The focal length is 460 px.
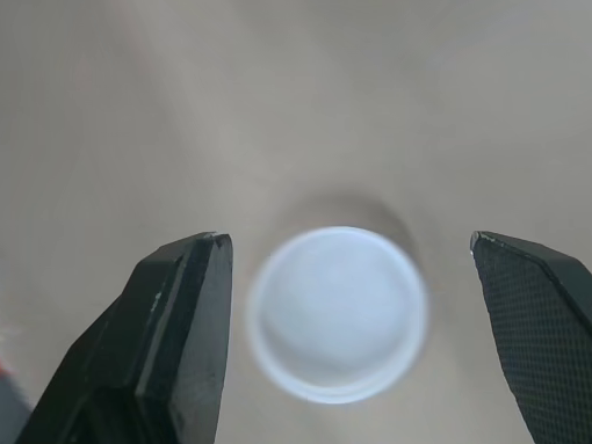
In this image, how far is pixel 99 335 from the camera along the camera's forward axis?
6.4 centimetres

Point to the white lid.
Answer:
(338, 314)

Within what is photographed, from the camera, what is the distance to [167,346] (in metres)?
0.063

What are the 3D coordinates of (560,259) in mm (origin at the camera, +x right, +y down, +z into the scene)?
(44, 6, 75)

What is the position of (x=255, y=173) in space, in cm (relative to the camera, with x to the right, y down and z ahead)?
(-1.6, -1.9, 17.8)

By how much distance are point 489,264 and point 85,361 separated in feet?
0.254

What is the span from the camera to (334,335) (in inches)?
6.72

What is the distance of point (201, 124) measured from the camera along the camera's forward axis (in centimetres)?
17.6

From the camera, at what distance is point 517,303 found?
3.25 inches

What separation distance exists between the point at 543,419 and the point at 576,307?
0.070ft

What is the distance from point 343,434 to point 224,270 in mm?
102

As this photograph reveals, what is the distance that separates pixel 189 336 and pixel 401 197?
0.127 m

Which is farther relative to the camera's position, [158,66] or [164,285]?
[158,66]

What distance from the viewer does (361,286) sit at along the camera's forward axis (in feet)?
0.567

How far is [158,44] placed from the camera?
0.174 meters

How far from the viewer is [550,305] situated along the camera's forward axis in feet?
0.232

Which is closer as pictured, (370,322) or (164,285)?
(164,285)
